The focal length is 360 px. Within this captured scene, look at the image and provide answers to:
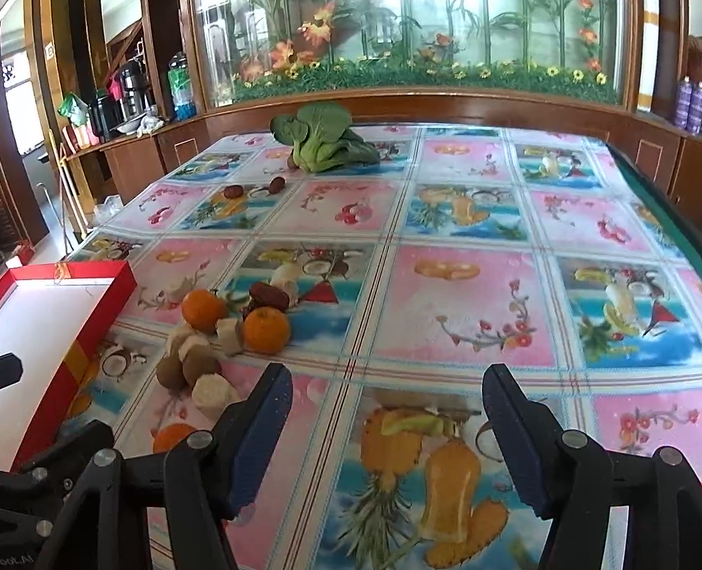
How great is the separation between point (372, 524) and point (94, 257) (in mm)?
444

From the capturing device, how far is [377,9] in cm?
101.4

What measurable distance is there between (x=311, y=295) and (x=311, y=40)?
125.7 cm

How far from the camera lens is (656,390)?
159mm

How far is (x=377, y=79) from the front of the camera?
3.842ft

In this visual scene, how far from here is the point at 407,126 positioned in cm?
57.1

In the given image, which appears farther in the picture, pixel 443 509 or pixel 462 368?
pixel 462 368

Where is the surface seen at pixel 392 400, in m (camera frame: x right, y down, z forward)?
(0.023, 0.067, 0.197)

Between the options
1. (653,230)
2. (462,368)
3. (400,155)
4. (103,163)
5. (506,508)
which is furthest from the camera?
(103,163)

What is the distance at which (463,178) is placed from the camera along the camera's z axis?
426 millimetres

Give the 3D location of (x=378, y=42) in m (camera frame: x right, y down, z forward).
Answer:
(0.080, -0.907, 1.104)

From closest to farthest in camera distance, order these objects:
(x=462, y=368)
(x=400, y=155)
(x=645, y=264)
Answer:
1. (x=462, y=368)
2. (x=645, y=264)
3. (x=400, y=155)

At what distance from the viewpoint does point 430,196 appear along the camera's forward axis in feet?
1.28

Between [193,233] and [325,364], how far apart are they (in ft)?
0.86

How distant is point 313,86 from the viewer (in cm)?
122.1

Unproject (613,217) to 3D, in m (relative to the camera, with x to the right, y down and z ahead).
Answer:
(0.301, -0.078, 0.323)

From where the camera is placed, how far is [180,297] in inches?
11.70

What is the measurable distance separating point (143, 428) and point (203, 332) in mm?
85

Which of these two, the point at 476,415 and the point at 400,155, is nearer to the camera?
the point at 476,415

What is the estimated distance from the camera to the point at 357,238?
1.091ft

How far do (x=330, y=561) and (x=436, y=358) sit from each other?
0.453 feet

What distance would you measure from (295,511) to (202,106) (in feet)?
5.24

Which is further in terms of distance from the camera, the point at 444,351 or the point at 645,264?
the point at 645,264
